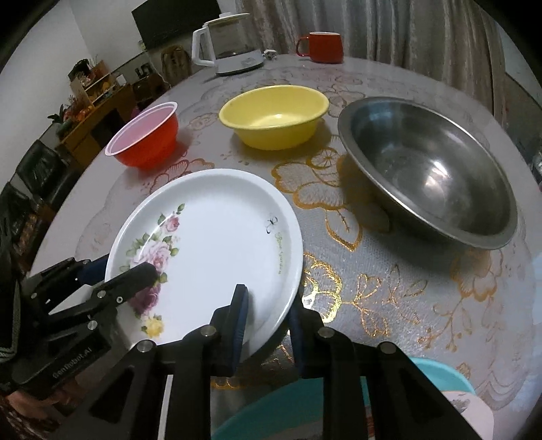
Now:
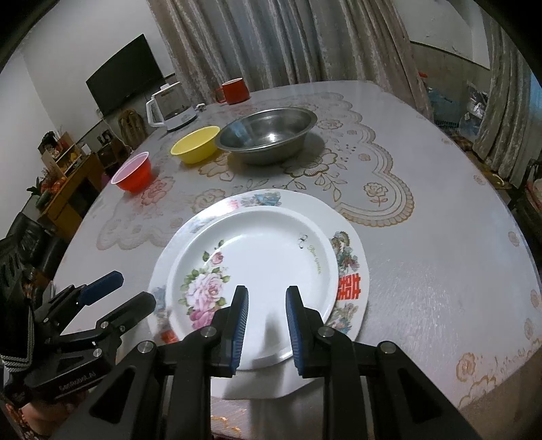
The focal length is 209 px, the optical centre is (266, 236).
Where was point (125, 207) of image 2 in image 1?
[123, 197]
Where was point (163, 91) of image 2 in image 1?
[222, 20]
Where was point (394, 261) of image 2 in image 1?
out of view
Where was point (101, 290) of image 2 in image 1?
moved
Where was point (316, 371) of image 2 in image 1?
on the gripper
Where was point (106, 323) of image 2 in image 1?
on the gripper
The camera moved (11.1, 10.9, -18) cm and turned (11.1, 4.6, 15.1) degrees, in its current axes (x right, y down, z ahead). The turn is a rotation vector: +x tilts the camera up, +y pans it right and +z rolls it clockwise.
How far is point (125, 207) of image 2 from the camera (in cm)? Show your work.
Same point in image 1: (123, 197)
Lens distortion: too large to triangulate
Depth by eye: about 38.2 cm
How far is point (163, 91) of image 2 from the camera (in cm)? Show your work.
Same point in image 1: (222, 20)
Lens distortion: too large to triangulate
Depth by eye: about 53.5 cm
